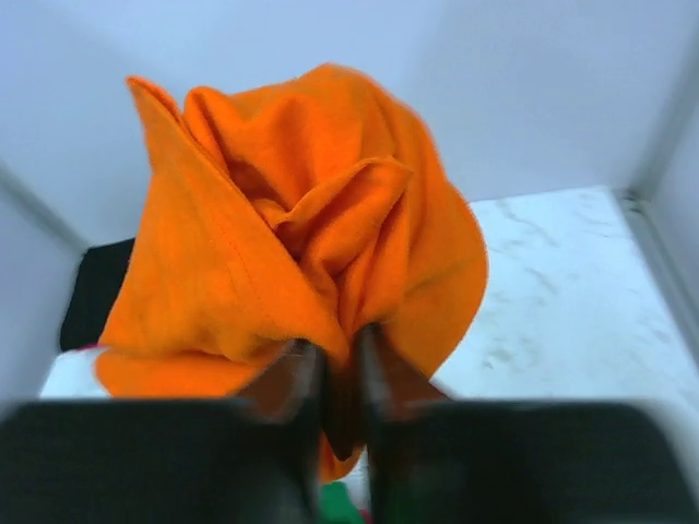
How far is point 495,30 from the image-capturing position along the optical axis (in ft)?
1.91

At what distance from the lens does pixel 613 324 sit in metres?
0.65

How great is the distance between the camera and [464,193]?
83.7cm

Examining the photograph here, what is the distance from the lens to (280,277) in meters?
0.12

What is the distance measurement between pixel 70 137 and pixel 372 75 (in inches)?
21.28

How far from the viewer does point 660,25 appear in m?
0.57

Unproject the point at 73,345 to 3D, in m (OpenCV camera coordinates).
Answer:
(-0.505, 0.152, 0.780)

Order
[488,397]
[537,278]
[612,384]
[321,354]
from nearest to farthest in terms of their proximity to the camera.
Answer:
[488,397], [321,354], [612,384], [537,278]

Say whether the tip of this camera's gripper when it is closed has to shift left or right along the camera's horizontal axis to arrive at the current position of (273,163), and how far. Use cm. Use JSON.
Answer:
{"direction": "left", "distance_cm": 2.1}

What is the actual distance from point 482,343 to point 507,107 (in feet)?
1.24

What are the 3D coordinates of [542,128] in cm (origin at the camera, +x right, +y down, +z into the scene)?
(32.5, -22.5, 70.8)

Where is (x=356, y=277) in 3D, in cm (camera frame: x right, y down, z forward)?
(0.3, 0.4, 12.5)

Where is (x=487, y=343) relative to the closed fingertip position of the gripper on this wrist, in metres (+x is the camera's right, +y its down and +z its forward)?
(0.223, 0.106, 0.523)

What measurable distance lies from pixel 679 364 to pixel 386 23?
2.059ft

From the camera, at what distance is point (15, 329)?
0.83m

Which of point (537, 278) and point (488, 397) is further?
point (537, 278)

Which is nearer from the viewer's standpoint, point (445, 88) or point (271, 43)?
point (271, 43)

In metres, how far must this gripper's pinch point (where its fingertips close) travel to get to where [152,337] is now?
0.07

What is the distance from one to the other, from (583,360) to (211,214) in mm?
654

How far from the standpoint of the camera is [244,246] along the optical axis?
0.390 feet

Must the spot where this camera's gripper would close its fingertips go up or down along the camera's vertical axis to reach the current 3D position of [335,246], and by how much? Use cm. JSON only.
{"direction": "up", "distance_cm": 2.6}

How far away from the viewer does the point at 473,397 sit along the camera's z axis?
0.08m

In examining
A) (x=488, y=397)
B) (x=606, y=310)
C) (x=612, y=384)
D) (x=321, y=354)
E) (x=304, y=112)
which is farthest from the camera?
(x=606, y=310)

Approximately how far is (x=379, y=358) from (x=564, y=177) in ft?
2.69

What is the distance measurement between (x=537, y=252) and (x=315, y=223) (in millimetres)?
714

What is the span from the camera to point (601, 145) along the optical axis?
2.406 feet

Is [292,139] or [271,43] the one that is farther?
[271,43]
